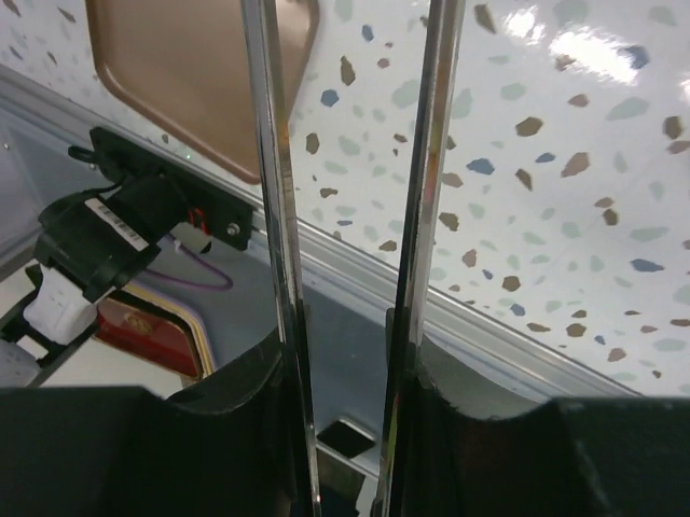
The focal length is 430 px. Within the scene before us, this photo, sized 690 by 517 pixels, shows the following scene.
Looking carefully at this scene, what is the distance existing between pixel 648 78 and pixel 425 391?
9.30 inches

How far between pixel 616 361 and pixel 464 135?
24.4 centimetres

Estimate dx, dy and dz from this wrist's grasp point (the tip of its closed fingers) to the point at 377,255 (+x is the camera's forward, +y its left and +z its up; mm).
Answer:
(253, -24, 27)

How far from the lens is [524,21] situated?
0.746ft

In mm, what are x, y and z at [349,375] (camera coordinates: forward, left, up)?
(579, 5, -150)

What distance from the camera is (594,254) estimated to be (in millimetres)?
304

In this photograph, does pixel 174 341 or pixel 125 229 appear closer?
pixel 125 229

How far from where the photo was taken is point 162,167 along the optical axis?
0.43 metres

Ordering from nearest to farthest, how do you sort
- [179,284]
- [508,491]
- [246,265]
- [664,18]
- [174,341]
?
1. [508,491]
2. [664,18]
3. [246,265]
4. [179,284]
5. [174,341]

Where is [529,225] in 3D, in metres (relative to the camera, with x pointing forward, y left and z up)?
(0.311, -0.130, 0.029)

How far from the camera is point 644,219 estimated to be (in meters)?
0.27

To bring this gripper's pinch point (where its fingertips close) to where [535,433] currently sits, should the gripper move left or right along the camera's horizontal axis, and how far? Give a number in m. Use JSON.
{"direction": "right", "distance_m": 0.016}

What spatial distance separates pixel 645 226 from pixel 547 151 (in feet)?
0.27

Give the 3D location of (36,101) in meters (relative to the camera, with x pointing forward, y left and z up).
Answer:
(0.467, 0.354, 0.182)

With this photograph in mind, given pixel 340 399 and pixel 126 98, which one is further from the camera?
pixel 340 399

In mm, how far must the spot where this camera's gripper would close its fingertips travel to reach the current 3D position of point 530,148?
193

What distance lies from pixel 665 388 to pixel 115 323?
0.81 metres

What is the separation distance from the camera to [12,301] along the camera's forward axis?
0.63 metres

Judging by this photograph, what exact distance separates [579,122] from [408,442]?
0.24 metres

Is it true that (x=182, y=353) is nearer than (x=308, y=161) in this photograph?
No

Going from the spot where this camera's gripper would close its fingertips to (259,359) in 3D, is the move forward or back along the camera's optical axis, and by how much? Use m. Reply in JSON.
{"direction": "back", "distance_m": 0.054}

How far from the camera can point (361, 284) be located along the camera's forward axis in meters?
0.44

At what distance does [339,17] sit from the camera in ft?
0.88

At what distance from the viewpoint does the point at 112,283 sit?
0.38 m

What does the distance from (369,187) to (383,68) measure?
0.324ft

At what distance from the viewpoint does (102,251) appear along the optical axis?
361 mm

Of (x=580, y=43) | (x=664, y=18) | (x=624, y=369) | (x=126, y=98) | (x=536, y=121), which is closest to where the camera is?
(x=664, y=18)
